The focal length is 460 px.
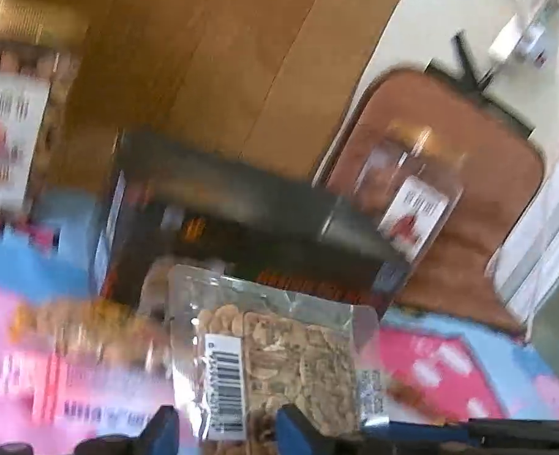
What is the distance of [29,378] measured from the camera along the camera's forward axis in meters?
0.163

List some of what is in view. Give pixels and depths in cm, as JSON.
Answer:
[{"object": "barcode sticker", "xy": [225, 387], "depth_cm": 14.9}, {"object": "gold lid", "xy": [24, 20], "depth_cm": 23.5}]

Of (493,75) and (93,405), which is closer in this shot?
(93,405)

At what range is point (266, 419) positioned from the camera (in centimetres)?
14.8

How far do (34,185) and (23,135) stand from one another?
0.041 meters

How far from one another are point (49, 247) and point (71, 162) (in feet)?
0.486

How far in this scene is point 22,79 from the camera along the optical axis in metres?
0.247

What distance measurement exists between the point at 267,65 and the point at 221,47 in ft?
0.167

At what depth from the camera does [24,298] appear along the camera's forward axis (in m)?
0.227

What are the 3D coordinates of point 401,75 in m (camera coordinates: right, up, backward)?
(0.139, 0.175, -0.485)

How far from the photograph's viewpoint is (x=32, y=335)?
0.177 m

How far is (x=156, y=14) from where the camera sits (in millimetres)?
380

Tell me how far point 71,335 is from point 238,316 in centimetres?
8.4

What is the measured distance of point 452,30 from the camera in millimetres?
485

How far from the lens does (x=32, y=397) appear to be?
174 mm

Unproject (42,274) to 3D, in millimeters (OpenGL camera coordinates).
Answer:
(-145, -25, -253)

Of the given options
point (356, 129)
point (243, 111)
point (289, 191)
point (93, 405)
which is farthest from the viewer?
point (356, 129)

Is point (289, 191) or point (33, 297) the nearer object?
point (33, 297)
